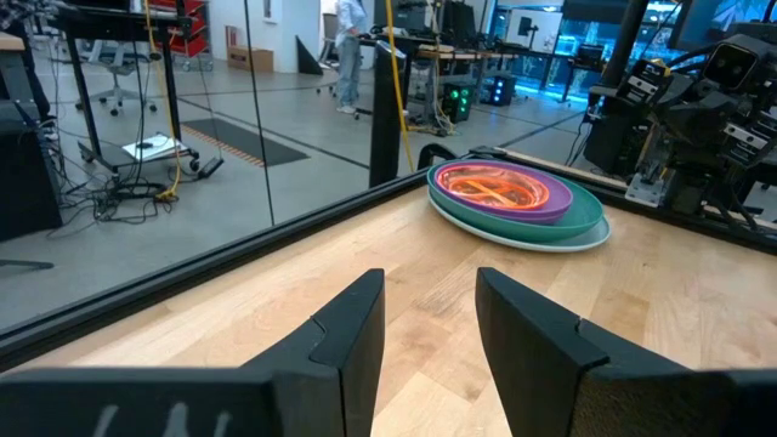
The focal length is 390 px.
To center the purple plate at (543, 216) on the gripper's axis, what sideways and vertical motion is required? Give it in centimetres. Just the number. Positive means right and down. (+17.9, +10.6)
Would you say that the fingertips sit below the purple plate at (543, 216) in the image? yes
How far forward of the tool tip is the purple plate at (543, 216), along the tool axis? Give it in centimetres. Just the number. 37.1
